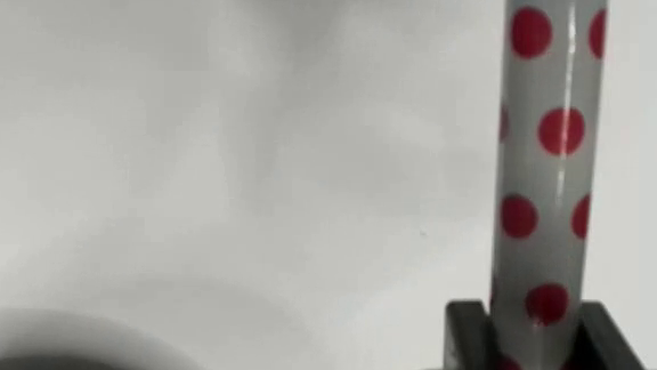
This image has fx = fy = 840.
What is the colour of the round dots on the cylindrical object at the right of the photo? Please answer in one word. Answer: Red
From the camera, how far is the spot at <553, 131>? A rough figure will do. Answer in a sentence. Answer: Seen from the camera, the spot at <553, 131> lies at a depth of 140 mm.
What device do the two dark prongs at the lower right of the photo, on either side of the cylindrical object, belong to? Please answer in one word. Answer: Gripper
depth of the surface at <230, 135>
A rough figure will do. Answer in a sentence. Answer: In this image, the depth of the surface at <230, 135> is roughly 323 mm.
Does the gap between the lens and the surface at <623, 18> exceed 210 mm? Answer: yes
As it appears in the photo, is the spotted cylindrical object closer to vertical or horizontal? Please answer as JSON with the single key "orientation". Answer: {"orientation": "vertical"}
Let me know the depth of the surface at <386, 244>. A rough figure will do. Answer in a sentence. Answer: From where the picture was taken, the surface at <386, 244> is about 351 mm away.
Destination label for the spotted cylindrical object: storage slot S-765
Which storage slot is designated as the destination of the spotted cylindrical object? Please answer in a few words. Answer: Storage slot S-765
